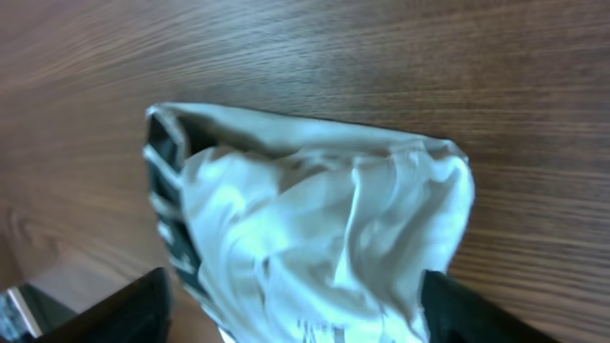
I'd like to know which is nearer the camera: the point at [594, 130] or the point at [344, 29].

The point at [594, 130]

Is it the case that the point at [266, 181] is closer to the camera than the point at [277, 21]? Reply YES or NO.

YES

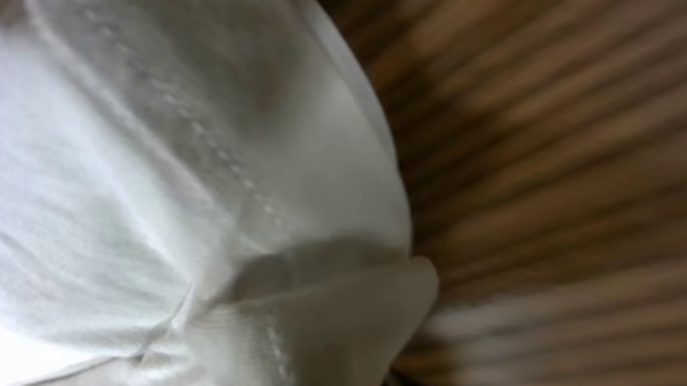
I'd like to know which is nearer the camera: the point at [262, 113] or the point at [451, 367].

The point at [262, 113]

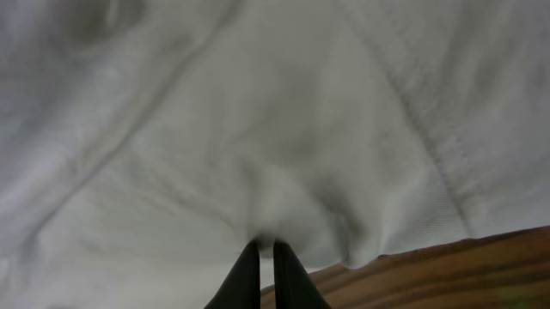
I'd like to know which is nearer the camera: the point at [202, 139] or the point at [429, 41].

The point at [429, 41]

